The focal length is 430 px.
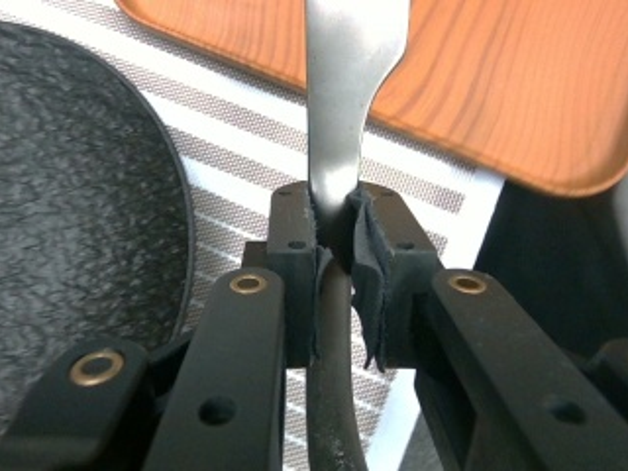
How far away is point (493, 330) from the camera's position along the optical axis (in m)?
0.065

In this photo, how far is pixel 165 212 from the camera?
0.609 ft

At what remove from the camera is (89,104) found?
0.626 feet

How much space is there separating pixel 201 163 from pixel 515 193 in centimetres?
15.2

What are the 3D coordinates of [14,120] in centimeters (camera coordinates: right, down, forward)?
(-13.9, -5.4, 19.3)

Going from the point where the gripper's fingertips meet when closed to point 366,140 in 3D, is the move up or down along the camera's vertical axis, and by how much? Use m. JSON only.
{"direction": "up", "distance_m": 0.048}

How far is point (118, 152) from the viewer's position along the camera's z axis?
19.0 cm

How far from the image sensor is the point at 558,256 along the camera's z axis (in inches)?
8.23

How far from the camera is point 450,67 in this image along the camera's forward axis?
21.3cm

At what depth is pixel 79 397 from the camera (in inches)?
2.14

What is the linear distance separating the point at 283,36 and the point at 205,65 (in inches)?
1.65

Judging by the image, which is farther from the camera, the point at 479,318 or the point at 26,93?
the point at 26,93

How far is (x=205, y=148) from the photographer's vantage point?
20.6 centimetres

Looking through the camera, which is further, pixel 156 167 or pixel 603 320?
pixel 603 320

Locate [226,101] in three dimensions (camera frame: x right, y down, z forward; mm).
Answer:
(-43, -66, 208)

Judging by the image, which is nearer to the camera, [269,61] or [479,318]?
[479,318]

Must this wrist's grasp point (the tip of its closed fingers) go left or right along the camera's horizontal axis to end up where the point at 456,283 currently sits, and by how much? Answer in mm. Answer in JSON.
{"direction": "right", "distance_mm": 19}

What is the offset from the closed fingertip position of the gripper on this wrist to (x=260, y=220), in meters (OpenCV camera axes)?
(-0.033, -0.009, 0.091)

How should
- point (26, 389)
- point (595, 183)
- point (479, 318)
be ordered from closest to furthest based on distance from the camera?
point (479, 318) < point (26, 389) < point (595, 183)

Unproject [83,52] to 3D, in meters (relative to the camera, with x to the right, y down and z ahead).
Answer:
(-0.104, -0.083, 0.189)

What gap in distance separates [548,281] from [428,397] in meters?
0.159

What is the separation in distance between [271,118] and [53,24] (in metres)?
0.122

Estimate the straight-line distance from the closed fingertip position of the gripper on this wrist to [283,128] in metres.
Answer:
0.112

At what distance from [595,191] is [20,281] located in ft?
0.867

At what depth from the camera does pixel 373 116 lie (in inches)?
7.94

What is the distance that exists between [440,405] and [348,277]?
36 mm

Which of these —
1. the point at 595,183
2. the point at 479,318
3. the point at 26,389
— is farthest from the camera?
the point at 595,183
